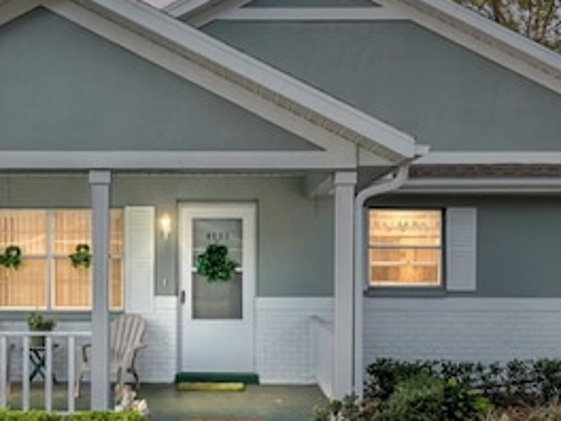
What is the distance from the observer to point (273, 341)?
9.38 metres

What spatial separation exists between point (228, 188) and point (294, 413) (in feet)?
10.5

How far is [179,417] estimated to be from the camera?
7.28 m

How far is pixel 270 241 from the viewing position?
951 centimetres

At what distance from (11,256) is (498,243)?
6.61 meters

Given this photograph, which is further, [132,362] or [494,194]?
[494,194]

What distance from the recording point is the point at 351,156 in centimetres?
669

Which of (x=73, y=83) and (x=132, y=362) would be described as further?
(x=132, y=362)

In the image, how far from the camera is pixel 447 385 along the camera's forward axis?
7973 millimetres

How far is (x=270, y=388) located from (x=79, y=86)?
180 inches

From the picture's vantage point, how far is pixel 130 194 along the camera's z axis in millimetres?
9364

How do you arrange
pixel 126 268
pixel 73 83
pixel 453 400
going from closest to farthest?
1. pixel 73 83
2. pixel 453 400
3. pixel 126 268

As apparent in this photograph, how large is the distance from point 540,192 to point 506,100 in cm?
149

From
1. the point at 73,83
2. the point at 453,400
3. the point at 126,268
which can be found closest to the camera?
the point at 73,83

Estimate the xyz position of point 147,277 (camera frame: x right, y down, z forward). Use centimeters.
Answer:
(-178, 90, 931)

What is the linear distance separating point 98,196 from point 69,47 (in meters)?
1.38

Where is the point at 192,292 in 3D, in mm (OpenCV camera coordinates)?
(-1195, 1104, 9411)

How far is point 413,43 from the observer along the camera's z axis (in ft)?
35.1

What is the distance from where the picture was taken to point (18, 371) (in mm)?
8646

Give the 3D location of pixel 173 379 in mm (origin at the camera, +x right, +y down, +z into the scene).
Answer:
(-1430, 2240, 9191)

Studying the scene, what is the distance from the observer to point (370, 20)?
35.1 feet

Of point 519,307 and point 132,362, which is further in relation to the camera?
point 519,307

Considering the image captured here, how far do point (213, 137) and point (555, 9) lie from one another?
1748 centimetres
